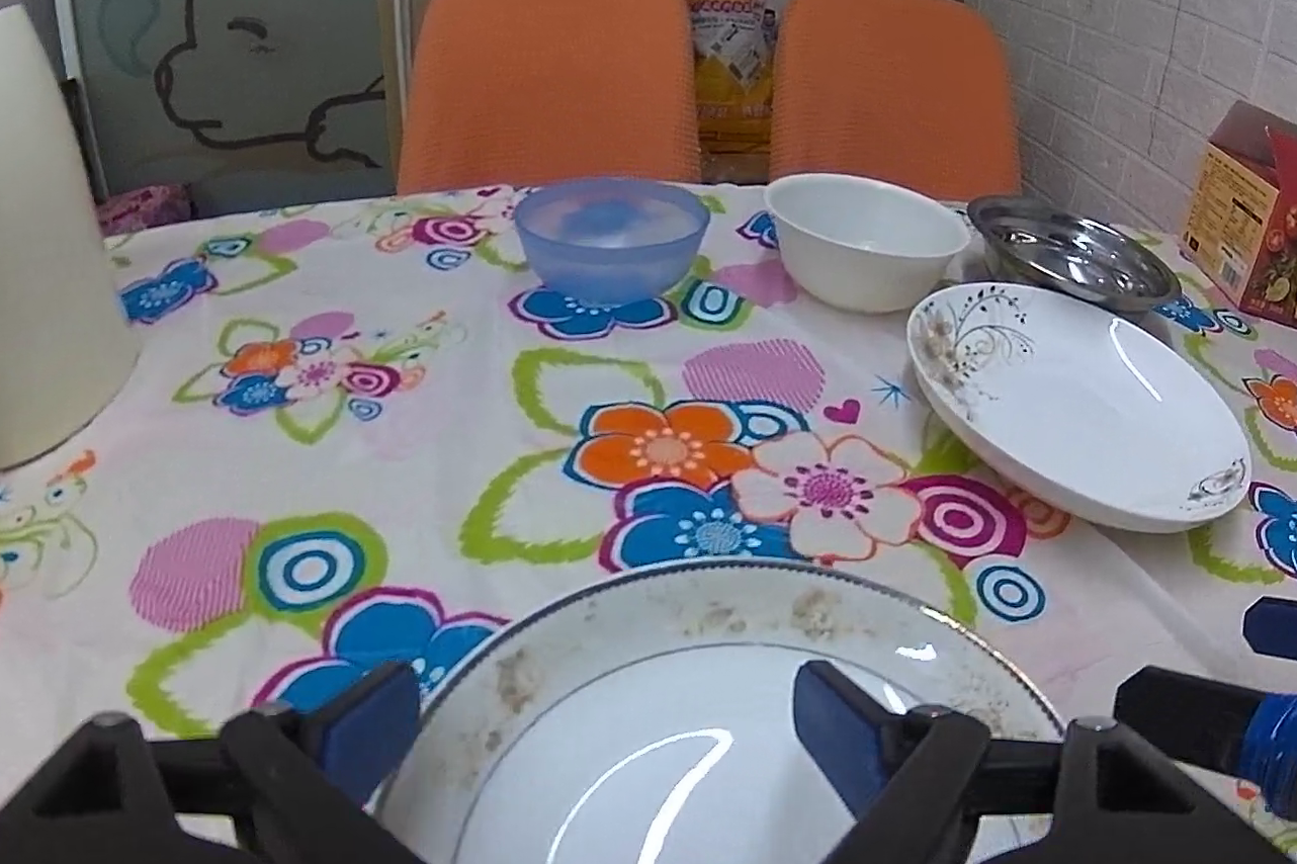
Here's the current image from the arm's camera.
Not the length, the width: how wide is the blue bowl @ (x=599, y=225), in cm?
8.7 centimeters
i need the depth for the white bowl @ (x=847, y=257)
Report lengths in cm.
35.2 centimeters
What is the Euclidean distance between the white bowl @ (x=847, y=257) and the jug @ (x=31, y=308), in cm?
39.4 centimeters
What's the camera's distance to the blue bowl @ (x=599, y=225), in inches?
16.7 inches
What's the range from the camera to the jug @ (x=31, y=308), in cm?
25.5 centimeters
